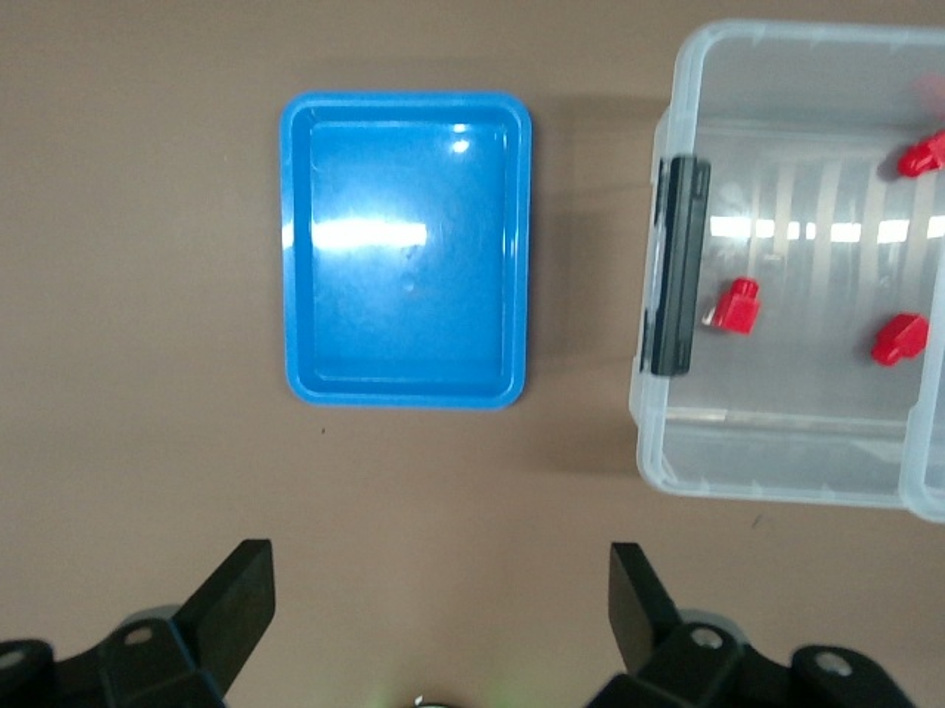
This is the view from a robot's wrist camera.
After a left-right flip of the image, is the lid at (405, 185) to the left or right of the red block at (904, 338)? -> right
Which side of the image is free of the red block at (904, 338), right or left? -> left
